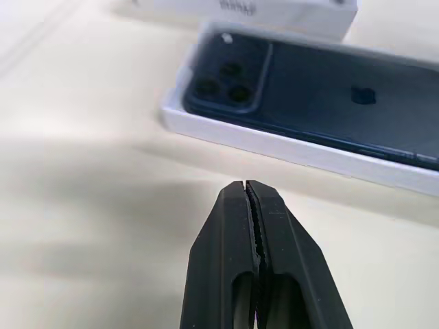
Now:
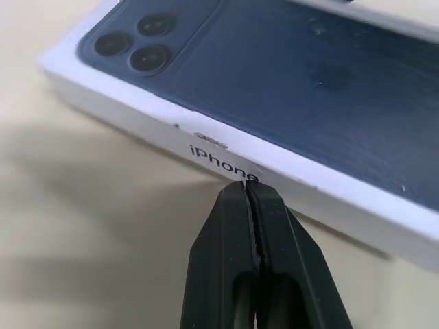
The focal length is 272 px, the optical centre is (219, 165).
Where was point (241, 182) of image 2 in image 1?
on the gripper
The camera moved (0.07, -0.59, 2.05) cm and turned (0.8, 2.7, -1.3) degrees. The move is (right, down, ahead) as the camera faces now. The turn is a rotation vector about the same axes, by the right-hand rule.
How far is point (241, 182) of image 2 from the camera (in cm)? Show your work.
In image 1: it moves with the camera, so can't triangulate
Depth by eye ≈ 8.7 cm
